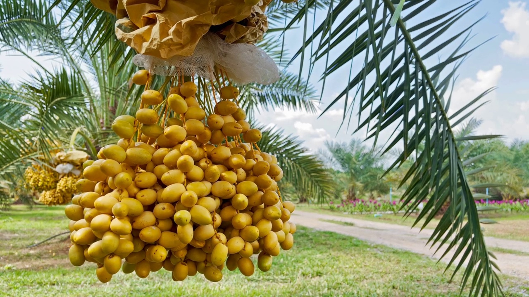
What depth would a depth sensor at the camera report for the crumpled paper bag at (72,157)? A rough figure will do. Spell it out.
Answer:
Four hundred eleven centimetres
